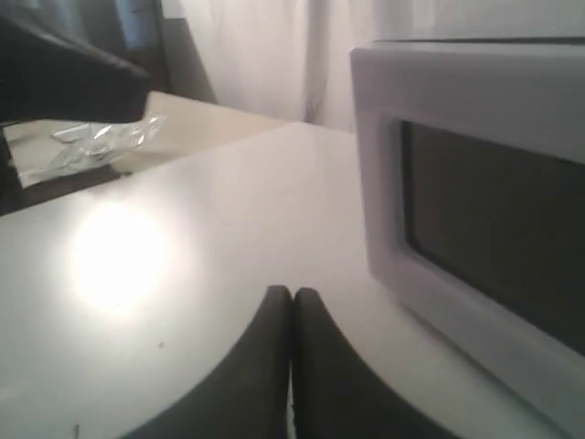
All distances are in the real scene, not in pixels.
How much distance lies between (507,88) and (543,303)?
0.158 m

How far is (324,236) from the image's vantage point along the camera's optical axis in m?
0.639

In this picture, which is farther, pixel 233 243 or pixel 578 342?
pixel 233 243

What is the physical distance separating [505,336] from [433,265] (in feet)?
0.281

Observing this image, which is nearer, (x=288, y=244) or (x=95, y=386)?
(x=95, y=386)

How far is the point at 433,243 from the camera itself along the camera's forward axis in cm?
41.4

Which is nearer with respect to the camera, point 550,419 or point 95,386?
point 550,419

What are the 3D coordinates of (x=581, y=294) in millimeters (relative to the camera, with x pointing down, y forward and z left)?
(63, 303, -193)

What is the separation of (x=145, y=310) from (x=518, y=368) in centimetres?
41.3

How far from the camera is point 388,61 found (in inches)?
14.20

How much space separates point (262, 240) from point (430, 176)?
1.095 feet

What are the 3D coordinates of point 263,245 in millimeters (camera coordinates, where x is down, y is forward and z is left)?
(67, 651, 41)

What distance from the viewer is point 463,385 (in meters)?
0.361

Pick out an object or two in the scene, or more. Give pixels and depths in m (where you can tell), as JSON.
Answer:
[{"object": "dark window", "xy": [502, 229]}, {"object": "white table", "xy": [183, 264]}, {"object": "door", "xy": [475, 86], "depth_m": 0.305}]

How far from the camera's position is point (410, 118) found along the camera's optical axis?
367 mm

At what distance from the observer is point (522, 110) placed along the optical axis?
28.4 cm

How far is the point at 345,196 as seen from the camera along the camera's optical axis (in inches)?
29.65

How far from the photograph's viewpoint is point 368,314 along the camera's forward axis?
46.3 cm
